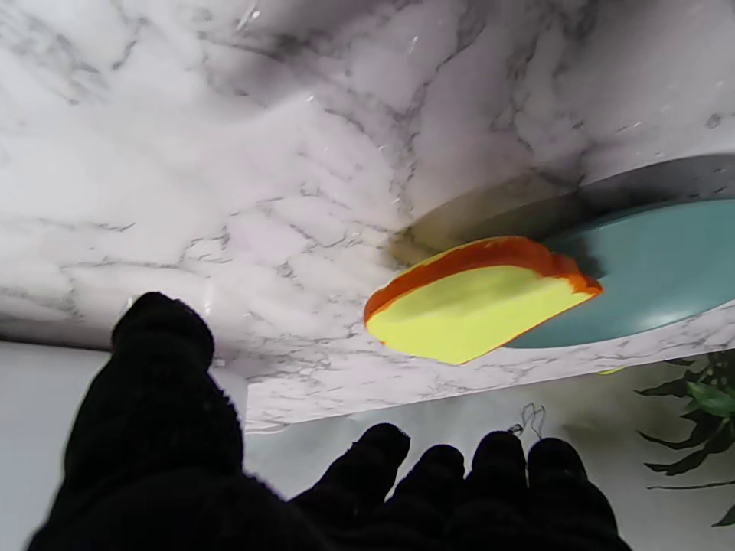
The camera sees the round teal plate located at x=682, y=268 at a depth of 0.23 metres.
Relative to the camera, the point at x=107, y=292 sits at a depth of 0.24 metres.
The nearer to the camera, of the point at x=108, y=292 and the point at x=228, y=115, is the point at x=228, y=115.
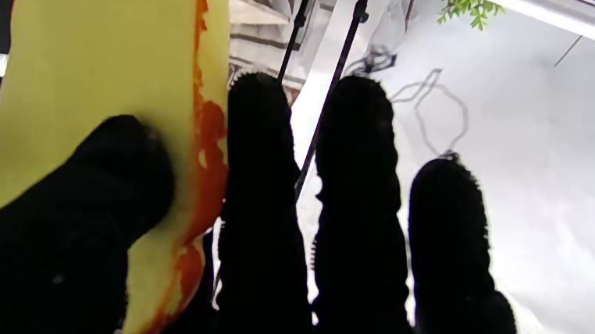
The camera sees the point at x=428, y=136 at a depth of 0.83 metres.
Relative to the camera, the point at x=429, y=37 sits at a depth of 0.85 metres.
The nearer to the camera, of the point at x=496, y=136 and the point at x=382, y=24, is the point at x=496, y=136.
